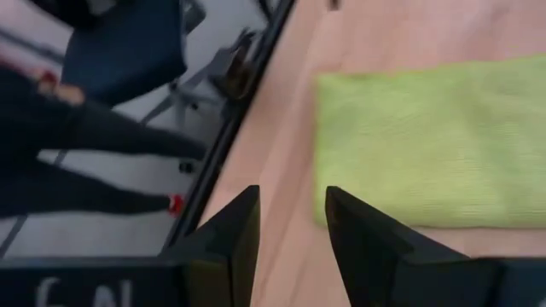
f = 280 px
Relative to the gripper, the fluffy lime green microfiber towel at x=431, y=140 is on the right.
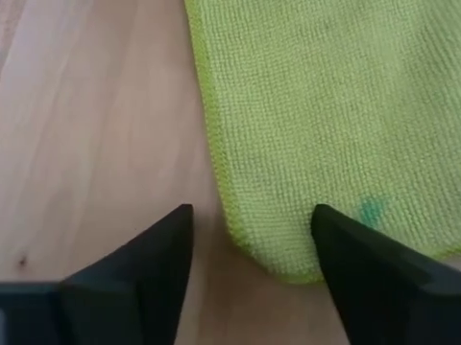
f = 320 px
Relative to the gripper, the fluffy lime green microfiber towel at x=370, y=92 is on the right.
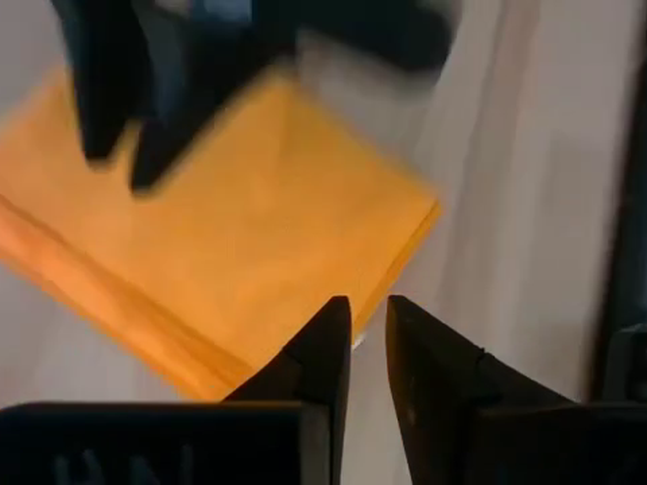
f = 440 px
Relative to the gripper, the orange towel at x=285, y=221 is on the left.
